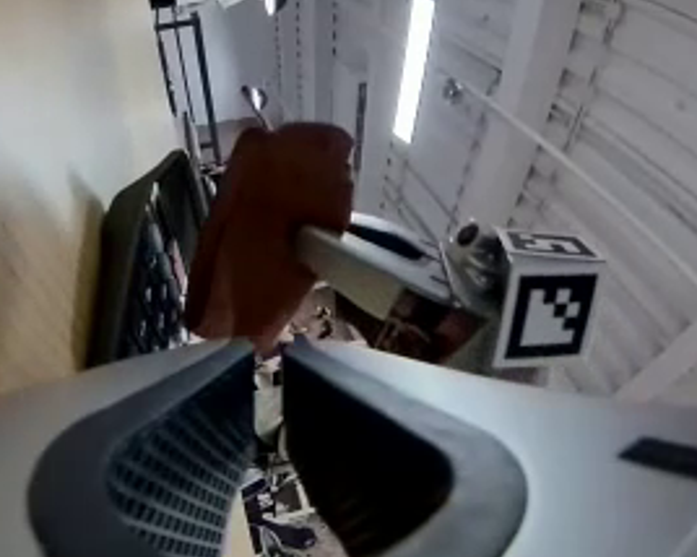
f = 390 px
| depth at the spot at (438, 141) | 356.5 cm. |
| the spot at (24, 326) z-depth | 9.1 cm. |
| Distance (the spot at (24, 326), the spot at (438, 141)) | 381.7 cm. |
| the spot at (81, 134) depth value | 15.3 cm. |
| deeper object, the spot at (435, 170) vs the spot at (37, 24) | The spot at (435, 170). |
